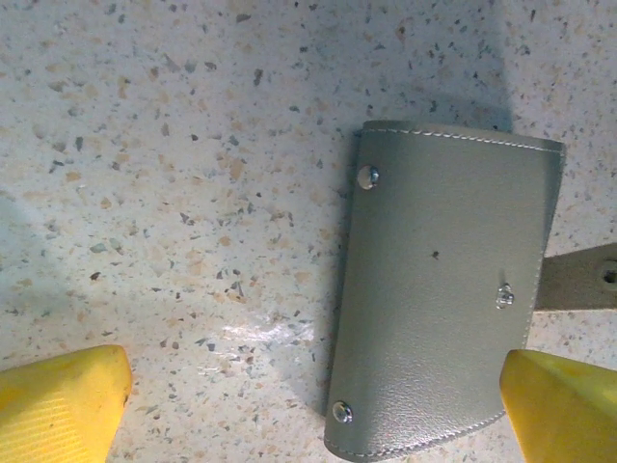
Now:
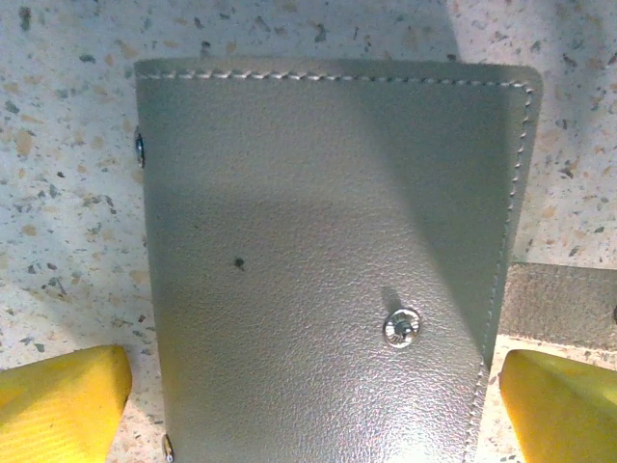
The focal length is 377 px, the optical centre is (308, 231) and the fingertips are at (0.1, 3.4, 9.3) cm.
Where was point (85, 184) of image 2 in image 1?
[275, 203]
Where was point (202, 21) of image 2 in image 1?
[370, 91]
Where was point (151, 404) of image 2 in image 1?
[291, 389]
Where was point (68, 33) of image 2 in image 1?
[285, 90]
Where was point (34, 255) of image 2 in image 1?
[224, 262]
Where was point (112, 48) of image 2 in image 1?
[312, 103]
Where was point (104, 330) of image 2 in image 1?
[267, 325]
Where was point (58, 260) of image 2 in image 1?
[242, 266]
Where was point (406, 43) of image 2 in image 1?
[475, 117]
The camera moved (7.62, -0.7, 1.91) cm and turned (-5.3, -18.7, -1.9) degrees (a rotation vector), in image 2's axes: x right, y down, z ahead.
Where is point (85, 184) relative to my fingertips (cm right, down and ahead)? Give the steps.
Same point in image 1: (275, 203)
Lens distortion: small
Without the rotation = (275, 203) rotated by (5.3, 18.7, 1.9) degrees = (402, 167)
Disparity in x = 402 − 85 = 317 px
Pixels from centre = 402 − 308 = 94 px
Depth = (focal length × move right − pixels from centre × move ahead) / disparity = (377 × 7.62 − 94 × 1.91) / 317 = (2872.74 − 179.54) / 317 = 2693.2 / 317 = 8.5 cm
Right of the camera = (x − centre x) × depth / focal length = (85 − 308) × 8.5 / 377 = -5.0 cm
Down from the camera = (y − centre y) × depth / focal length = (184 − 231) × 8.5 / 377 = -1.1 cm
Offset = (right, down, depth) − fingertips = (-5.0, -1.1, 8.5) − (0.1, 3.4, 9.3) = (-5.1, -4.5, -0.8) cm
If I closed now, would that point be between the fingertips? no
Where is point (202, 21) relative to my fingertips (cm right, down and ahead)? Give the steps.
Same point in image 1: (370, 91)
Lens distortion: small
Without the rotation = (370, 91) rotated by (5.3, 18.7, 1.9) degrees = (521, 34)
Disparity in x = 521 − 202 = 319 px
Pixels from centre = 521 − 308 = 213 px
Depth = (focal length × move right − pixels from centre × move ahead) / disparity = (377 × 7.62 − 213 × 1.91) / 319 = (2872.74 − 406.83) / 319 = 2465.91 / 319 = 7.7 cm
Right of the camera = (x − centre x) × depth / focal length = (202 − 308) × 7.7 / 377 = -2.2 cm
Down from the camera = (y − centre y) × depth / focal length = (21 − 231) × 7.7 / 377 = -4.3 cm
Offset = (right, down, depth) − fingertips = (-2.2, -4.3, 7.7) − (0.1, 3.4, 9.3) = (-2.3, -7.7, -1.6) cm
If I closed now, would that point be between the fingertips? no
